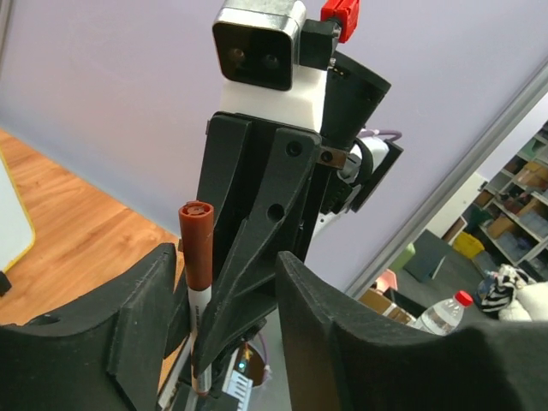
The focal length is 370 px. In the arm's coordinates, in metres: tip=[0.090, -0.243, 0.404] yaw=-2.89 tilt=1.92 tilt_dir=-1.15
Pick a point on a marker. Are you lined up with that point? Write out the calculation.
Marker: pixel (197, 211)
Where the gripper would land, going straight down: (203, 290)
Gap right in the picture ≈ -0.018 m
Gap up in the picture ≈ -0.006 m (measured in the arm's xy plane; from this camera angle, the point appears above the landing spot)
Picture right, in the arm's axes = (cos(yaw), sin(yaw)) = (cos(-2.89), sin(-2.89)) = (-0.969, -0.249)
Picture up, in the arm's axes = (-sin(yaw), cos(yaw)) = (0.249, -0.969)
Move = gap right × picture right + gap up × picture up = -0.018 × (-0.969, -0.249) + (-0.006) × (0.249, -0.969) = (0.016, 0.010) m
New position = tip + move = (0.090, -0.243) + (0.016, 0.010) = (0.106, -0.233) m
Length of the move = √(0.016² + 0.010²) = 0.019 m
Lined up (within 0.02 m)? 0.019 < 0.02, so yes
